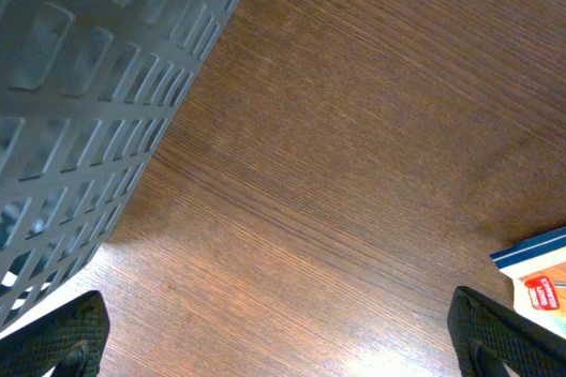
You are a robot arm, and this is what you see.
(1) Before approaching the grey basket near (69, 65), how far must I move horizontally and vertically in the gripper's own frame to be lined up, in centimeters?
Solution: 7.0 centimeters to the left, 5.7 centimeters up
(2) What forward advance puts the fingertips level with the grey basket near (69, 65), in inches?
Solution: ~2.0 inches
